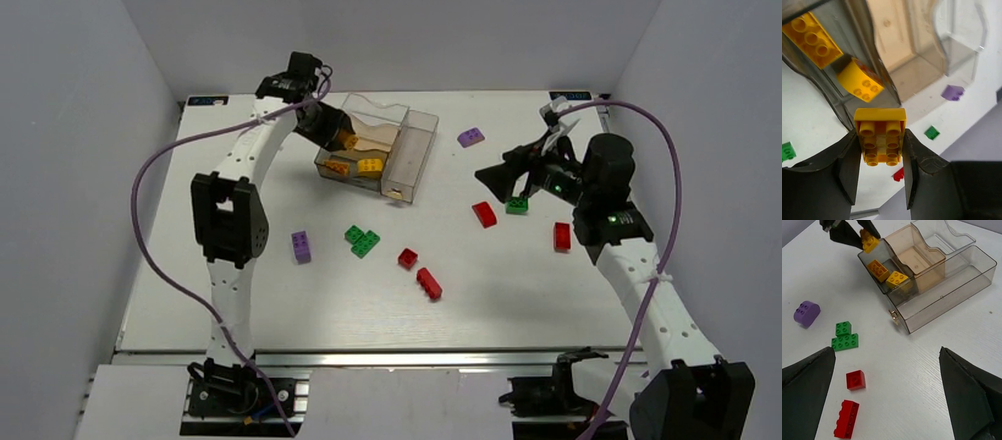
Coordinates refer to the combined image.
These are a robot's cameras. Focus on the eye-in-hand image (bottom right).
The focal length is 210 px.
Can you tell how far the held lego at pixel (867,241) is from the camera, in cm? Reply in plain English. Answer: Maybe 41.7 cm.
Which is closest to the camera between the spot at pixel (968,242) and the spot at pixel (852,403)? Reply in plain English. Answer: The spot at pixel (852,403), by the look of it.
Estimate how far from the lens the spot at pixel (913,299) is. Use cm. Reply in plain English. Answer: About 49.7 cm.
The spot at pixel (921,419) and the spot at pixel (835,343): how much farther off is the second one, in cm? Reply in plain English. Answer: About 11.3 cm further away.
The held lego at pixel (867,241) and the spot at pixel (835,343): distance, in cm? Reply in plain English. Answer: The distance is about 23.6 cm.
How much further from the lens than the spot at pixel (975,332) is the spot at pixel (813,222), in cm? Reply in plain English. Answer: Roughly 38.7 cm farther from the camera.
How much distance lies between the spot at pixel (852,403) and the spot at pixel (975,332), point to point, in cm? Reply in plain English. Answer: About 27.8 cm.
